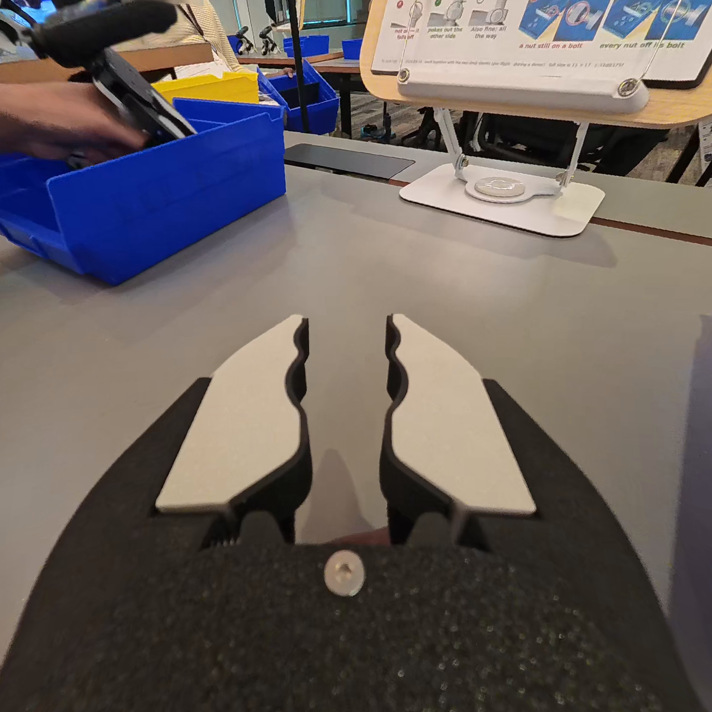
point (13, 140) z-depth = 11.4 inches
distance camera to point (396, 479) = 2.9 inches
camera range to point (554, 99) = 10.7 inches
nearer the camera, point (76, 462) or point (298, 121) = Point (76, 462)
